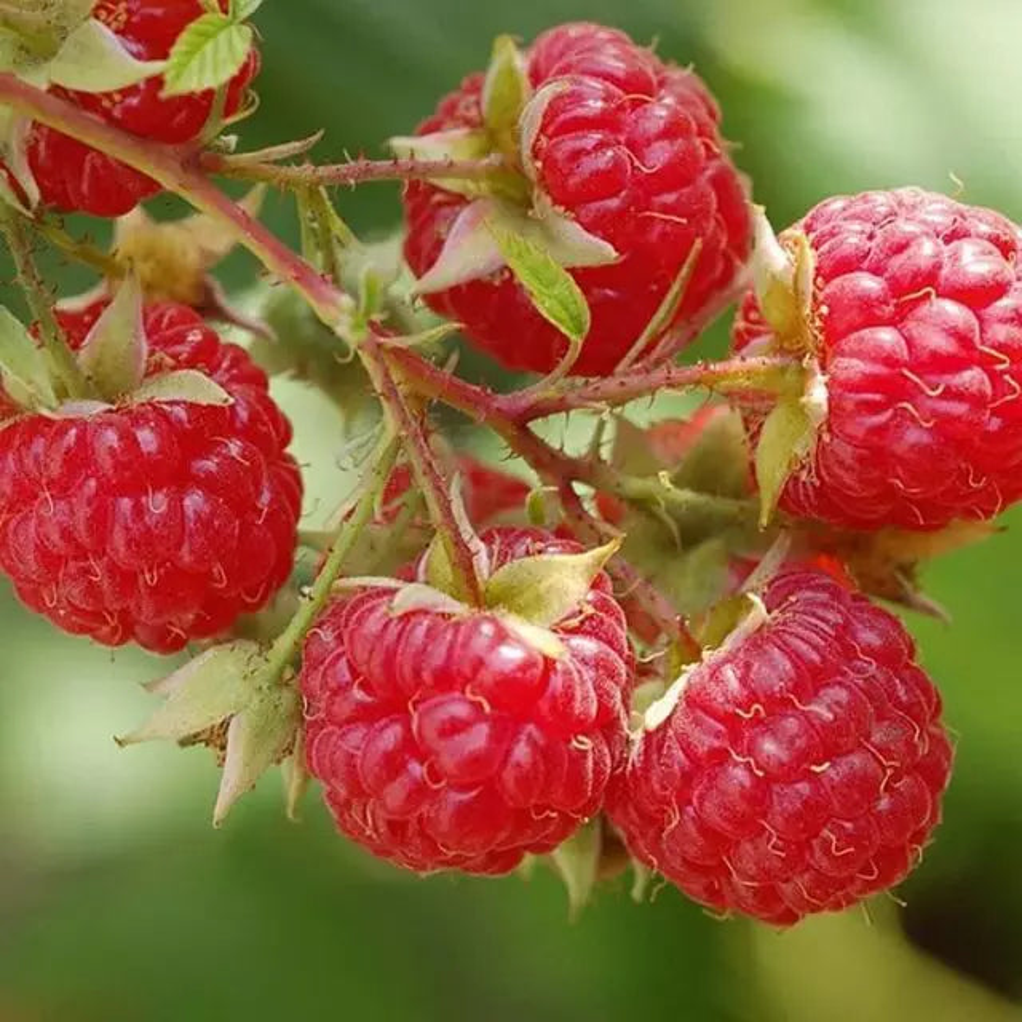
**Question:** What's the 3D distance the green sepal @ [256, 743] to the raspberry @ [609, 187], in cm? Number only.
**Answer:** 4

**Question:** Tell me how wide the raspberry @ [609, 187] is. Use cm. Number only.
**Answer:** 2

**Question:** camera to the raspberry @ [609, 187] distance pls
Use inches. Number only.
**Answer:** 6

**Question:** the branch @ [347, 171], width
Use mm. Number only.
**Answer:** 1

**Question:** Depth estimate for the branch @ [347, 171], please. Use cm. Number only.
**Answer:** 15

